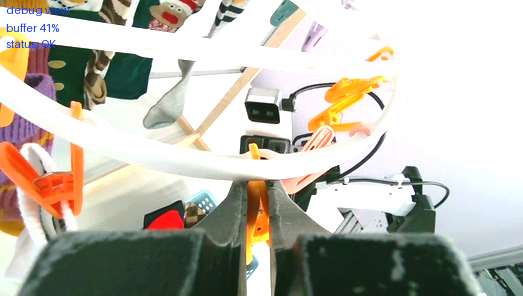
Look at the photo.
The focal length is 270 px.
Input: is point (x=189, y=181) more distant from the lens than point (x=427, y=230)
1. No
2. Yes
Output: 2
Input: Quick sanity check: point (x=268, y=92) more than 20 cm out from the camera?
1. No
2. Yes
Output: 2
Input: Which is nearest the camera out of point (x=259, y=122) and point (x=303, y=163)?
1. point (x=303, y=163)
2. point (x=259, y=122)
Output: 1
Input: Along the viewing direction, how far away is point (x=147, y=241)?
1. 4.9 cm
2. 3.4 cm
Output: 2
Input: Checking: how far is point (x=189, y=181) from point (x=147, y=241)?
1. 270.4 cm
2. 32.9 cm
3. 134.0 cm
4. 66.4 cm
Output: 4
